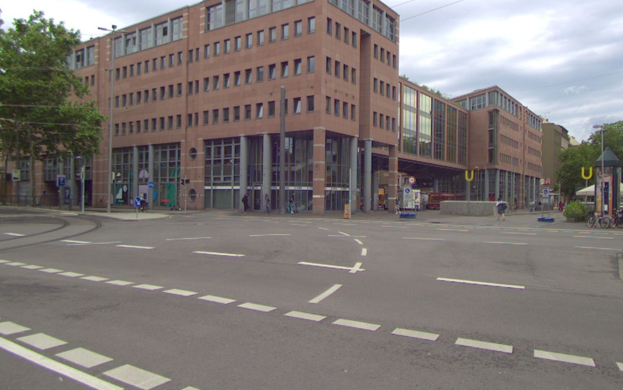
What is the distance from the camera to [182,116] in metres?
48.9

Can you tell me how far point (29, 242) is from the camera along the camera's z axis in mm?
12639

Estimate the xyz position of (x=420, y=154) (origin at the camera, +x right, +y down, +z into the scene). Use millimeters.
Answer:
(15849, -5693, 71907)

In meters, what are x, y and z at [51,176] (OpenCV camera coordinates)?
(-37.48, -2.58, 67.54)

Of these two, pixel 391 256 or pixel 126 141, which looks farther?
pixel 126 141

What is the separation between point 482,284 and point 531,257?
515cm

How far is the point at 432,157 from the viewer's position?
76.0 m

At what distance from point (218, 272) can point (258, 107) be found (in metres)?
37.2

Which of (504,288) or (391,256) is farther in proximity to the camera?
(391,256)

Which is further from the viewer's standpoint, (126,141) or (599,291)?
(126,141)

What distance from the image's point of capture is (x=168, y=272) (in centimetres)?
821

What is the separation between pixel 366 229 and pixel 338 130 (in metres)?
24.7

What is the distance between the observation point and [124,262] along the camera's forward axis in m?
9.26

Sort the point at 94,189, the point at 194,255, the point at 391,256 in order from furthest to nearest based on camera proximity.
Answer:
the point at 94,189 → the point at 391,256 → the point at 194,255

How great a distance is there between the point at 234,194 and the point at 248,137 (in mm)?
5381

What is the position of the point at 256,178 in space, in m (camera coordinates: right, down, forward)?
(-5.20, -1.49, 44.89)

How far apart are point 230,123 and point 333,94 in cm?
1027

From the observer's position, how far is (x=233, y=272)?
8369mm

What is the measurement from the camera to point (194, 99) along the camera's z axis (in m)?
48.2

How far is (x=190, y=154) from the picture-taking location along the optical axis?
1919 inches

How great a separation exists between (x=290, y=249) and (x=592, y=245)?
11092 millimetres

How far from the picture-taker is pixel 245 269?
870 centimetres

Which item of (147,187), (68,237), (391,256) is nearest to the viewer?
(391,256)
